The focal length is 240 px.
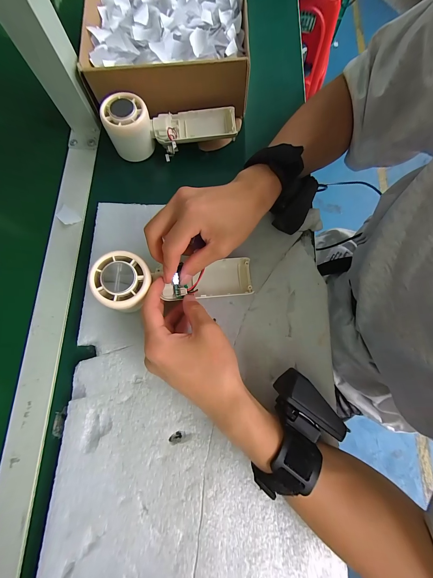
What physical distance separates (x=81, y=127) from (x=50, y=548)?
0.480m

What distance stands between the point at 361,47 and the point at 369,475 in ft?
7.864

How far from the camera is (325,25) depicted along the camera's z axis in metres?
0.972

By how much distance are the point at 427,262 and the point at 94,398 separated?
351 mm

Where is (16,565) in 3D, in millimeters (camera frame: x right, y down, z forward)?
(-194, 267, 228)

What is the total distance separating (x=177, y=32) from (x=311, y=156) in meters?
0.235

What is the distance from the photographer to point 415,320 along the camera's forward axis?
0.763 ft

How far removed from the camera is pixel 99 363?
0.255 meters

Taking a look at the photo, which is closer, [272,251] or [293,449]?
[293,449]

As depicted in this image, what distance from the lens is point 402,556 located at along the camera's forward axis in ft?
0.574

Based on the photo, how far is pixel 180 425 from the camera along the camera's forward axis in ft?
0.803

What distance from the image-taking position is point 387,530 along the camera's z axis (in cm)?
17.9

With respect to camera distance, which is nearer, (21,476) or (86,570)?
(86,570)

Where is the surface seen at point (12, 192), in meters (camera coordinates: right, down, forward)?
(-0.493, -0.234, 0.569)

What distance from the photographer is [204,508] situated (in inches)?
8.83

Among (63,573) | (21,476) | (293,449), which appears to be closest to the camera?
(293,449)

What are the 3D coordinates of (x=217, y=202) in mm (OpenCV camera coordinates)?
(1, -77, 211)

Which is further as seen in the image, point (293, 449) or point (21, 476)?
point (21, 476)

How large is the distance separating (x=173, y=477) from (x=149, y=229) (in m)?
0.242

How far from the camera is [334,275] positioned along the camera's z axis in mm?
404

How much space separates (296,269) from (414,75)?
0.201 meters

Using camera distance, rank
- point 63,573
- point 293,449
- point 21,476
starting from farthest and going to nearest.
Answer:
point 21,476 → point 63,573 → point 293,449

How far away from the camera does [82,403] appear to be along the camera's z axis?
9.77 inches
